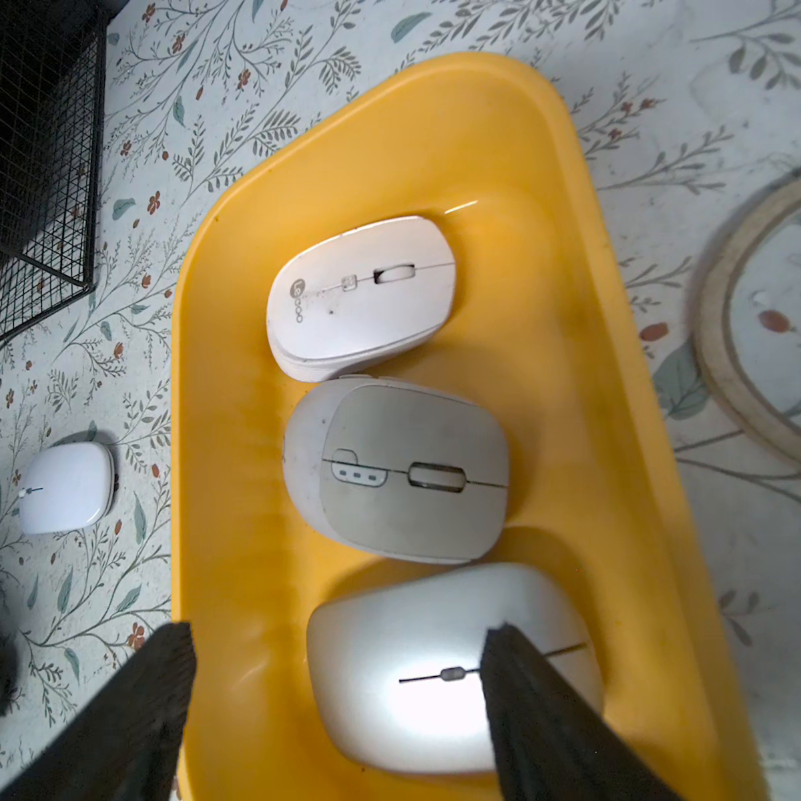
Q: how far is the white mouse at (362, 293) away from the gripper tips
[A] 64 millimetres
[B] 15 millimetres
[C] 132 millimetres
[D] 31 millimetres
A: [C] 132 millimetres
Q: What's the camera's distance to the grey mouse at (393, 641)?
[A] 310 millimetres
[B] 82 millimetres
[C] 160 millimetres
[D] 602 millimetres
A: [C] 160 millimetres
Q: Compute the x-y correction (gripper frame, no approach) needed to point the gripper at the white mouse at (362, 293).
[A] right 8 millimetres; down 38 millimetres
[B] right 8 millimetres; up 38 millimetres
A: [B] right 8 millimetres; up 38 millimetres
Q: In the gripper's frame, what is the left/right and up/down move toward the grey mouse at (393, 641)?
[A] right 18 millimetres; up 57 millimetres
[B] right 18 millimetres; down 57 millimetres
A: [B] right 18 millimetres; down 57 millimetres
